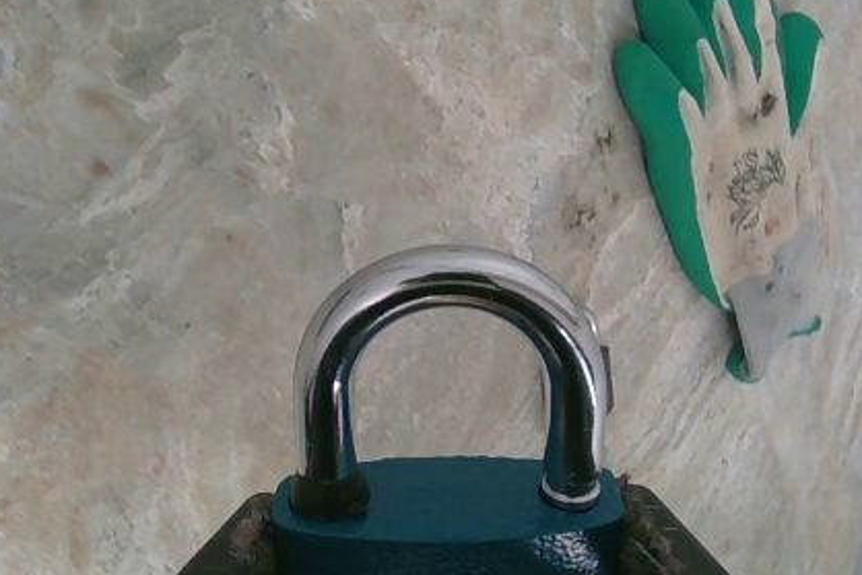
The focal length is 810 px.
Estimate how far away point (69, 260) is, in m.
0.205
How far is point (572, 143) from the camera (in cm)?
31.7
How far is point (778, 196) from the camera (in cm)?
38.2
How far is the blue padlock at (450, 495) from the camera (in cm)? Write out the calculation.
Physical size ≈ 3.8 cm
Edge pixels: (277, 495), (619, 495)
Size in pixels = 619 − 277 = 342 px
Distance = focal length × physical size / size in pixels = 810 × 3.8 / 342 = 9.0 cm
